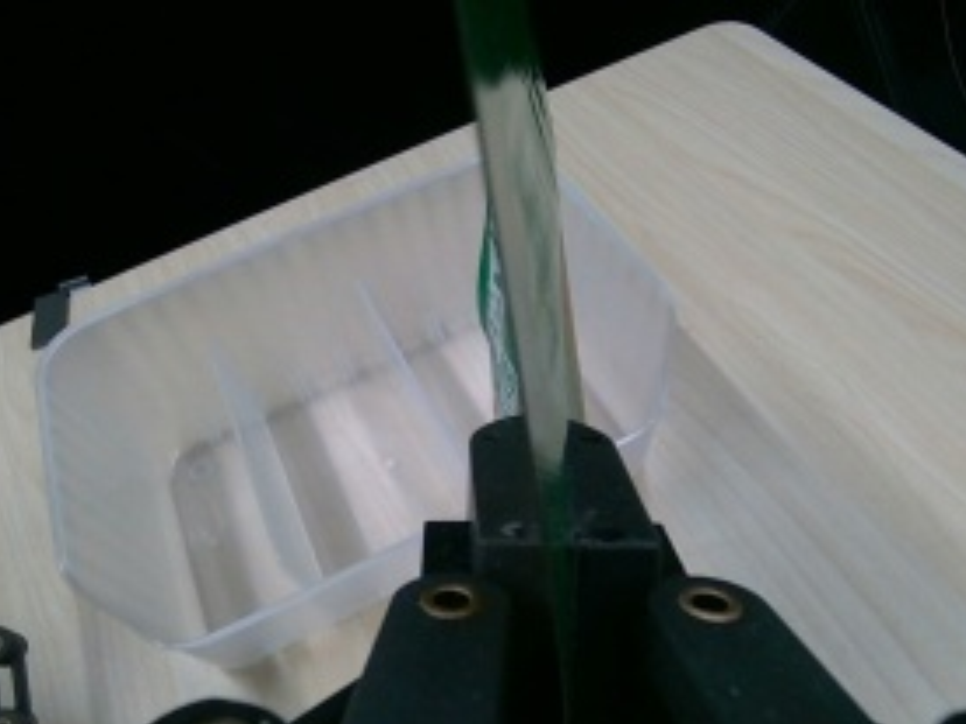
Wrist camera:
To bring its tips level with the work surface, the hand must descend 20.9 cm.
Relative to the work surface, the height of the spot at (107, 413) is 5.5 cm.
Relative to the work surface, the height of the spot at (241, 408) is 2.4 cm.
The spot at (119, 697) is 0.0 cm above the work surface.
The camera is 30.5 cm above the work surface.
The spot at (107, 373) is 6.9 cm above the work surface.
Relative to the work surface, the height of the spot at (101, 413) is 5.9 cm.
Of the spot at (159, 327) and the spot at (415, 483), the spot at (415, 483) is lower.
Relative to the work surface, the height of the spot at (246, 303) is 7.0 cm.
